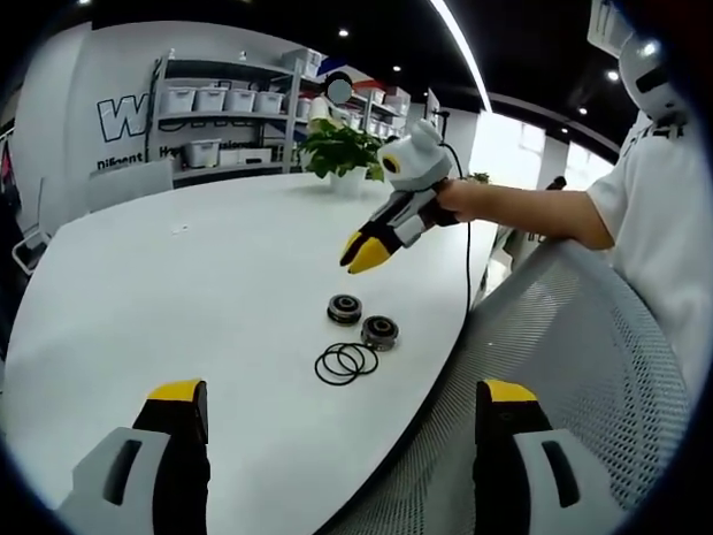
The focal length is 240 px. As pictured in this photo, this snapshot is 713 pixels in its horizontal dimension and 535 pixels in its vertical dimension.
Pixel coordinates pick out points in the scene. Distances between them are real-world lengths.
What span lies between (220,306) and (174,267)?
15.2cm

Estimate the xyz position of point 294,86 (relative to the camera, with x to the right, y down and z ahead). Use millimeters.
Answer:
(-648, -1958, 2038)

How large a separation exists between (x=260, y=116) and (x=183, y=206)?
1.871 metres

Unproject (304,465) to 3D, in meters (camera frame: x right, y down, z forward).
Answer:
(-0.038, 0.147, 0.134)

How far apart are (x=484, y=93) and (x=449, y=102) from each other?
1675 millimetres

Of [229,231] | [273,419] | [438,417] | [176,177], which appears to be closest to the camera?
[273,419]

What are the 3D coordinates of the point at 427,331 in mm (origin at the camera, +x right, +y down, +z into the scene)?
(92, 83, 298)

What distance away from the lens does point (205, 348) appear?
0.211 m

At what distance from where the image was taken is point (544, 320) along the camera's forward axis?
188 millimetres

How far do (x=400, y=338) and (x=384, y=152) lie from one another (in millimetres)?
223

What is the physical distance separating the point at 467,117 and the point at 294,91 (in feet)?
14.673

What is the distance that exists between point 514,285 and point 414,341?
0.545ft

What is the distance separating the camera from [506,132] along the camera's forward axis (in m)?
4.182

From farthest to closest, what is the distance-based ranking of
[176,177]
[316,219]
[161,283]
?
1. [176,177]
2. [316,219]
3. [161,283]

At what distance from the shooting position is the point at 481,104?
422.7cm

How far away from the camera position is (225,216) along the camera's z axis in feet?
1.848

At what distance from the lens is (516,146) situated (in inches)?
163.82

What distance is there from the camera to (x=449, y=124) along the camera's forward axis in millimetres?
4897

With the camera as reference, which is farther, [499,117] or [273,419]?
[499,117]

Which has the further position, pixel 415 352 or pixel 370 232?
pixel 370 232

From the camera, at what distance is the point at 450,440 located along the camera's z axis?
15.4cm

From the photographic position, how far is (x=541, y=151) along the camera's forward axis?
152.08 inches

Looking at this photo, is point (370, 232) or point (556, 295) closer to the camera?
point (556, 295)
